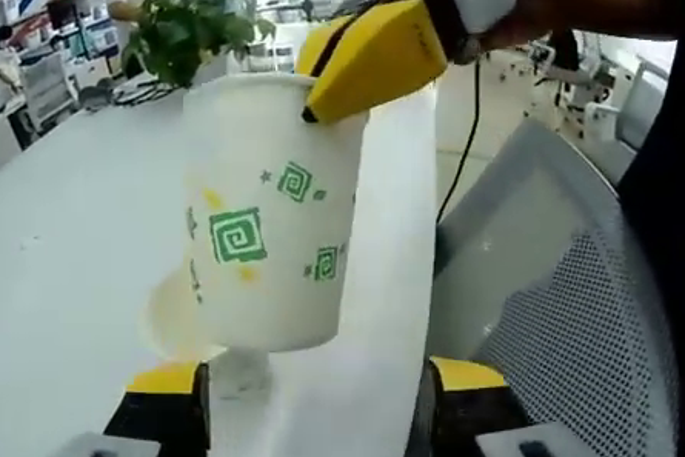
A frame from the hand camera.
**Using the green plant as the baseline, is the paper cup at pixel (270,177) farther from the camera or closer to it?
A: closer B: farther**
A

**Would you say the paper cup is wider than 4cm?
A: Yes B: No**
A

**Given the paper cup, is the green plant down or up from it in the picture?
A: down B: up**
B

